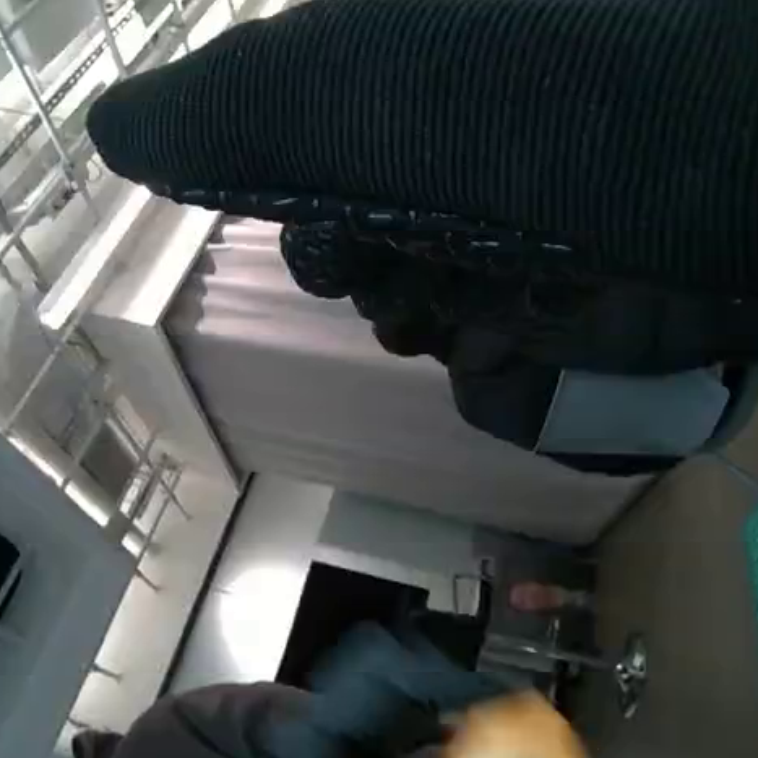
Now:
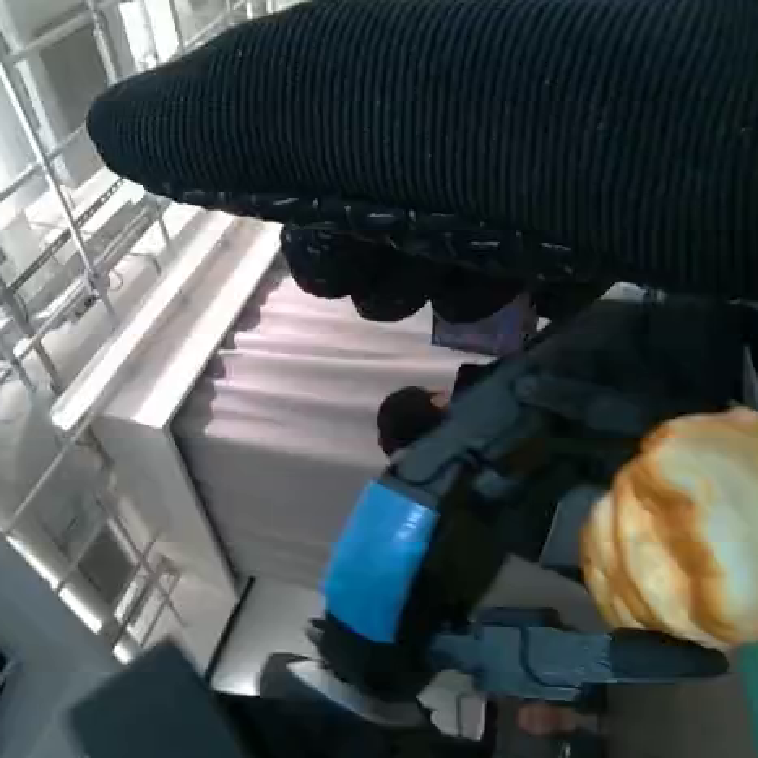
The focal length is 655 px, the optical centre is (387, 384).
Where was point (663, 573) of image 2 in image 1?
moved
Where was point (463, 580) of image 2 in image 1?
moved
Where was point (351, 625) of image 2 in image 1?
moved
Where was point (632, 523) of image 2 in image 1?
moved
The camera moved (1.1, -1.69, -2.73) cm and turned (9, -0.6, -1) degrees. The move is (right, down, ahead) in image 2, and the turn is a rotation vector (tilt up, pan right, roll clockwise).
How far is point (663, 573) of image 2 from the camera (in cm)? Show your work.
Same point in image 1: it moved, so can't triangulate
Depth ≈ 13.7 cm
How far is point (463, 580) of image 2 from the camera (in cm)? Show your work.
Same point in image 1: it moved, so can't triangulate
Depth ≈ 19.6 cm
